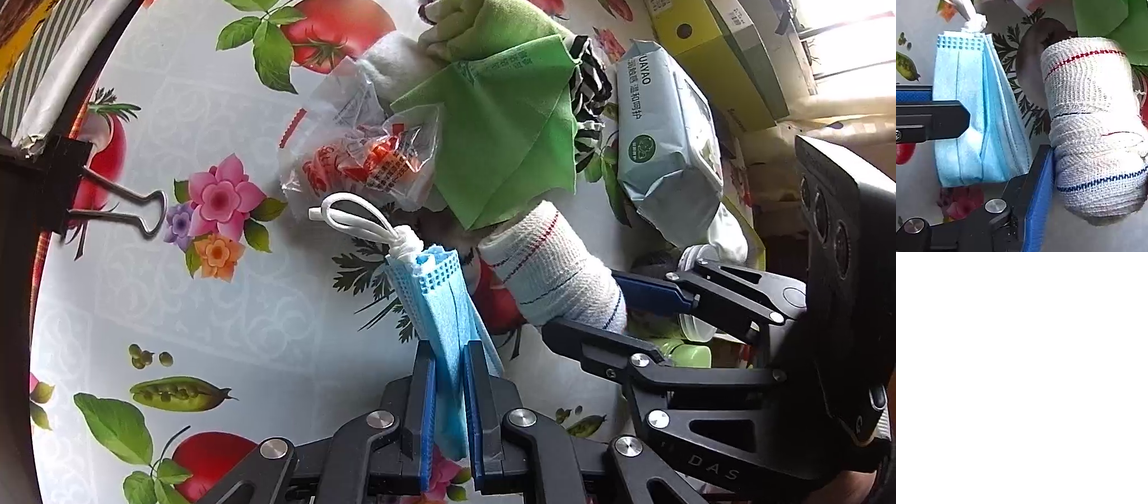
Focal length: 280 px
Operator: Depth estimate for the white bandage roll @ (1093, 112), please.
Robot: 107 millimetres
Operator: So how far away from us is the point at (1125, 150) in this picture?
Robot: 99 millimetres
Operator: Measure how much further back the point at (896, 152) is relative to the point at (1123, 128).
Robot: 145 millimetres
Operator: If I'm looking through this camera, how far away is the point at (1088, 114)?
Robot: 108 millimetres
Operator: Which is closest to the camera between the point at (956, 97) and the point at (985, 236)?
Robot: the point at (985, 236)
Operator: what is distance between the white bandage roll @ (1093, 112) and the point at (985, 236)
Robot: 62 millimetres
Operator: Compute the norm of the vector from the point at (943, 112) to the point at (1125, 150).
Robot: 82 millimetres
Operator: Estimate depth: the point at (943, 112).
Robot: 129 millimetres
